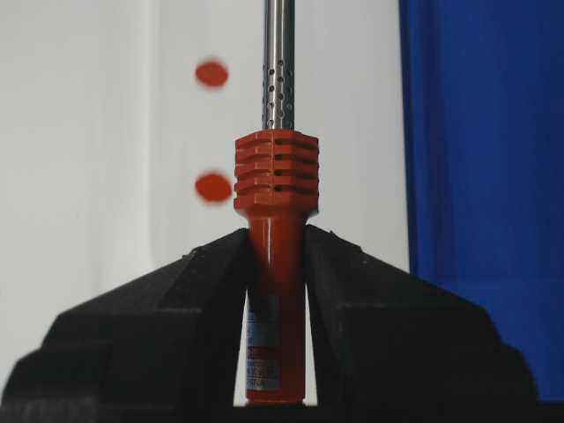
1. which one is more distant the point at (261,304) or the point at (455,99)
the point at (455,99)
2. Where along the depth axis is the point at (431,219), counting from the camera?
32.4 cm
3. How distant is the point at (378,111) from the point at (261,304)?
20.1 cm
4. Guess how far the point at (217,51) is from the lens.
30.4 cm
